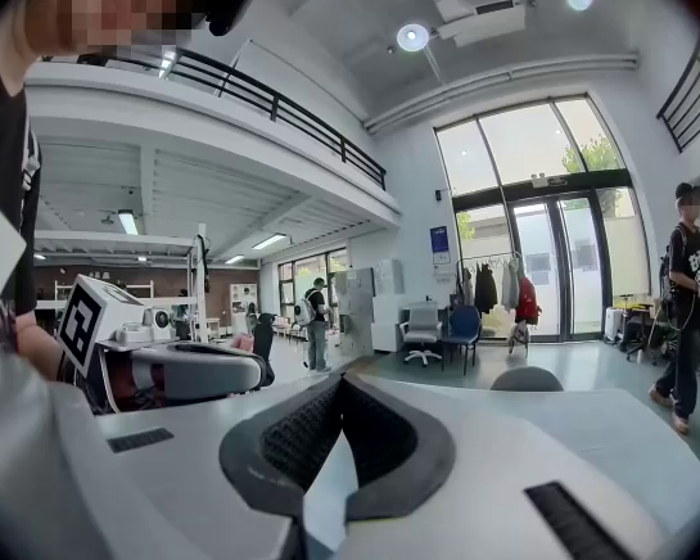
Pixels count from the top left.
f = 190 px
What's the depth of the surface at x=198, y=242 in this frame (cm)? It's 117.3 centimetres away.
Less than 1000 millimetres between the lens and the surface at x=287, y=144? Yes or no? No.
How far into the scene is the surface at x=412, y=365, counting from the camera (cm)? It's about 263.5 centimetres away.
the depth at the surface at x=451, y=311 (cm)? 305.2 centimetres, roughly.
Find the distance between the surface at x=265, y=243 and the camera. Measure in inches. Roughly 142.8 inches from the viewpoint.
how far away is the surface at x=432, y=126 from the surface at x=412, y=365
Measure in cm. They're about 448.3 centimetres apart.
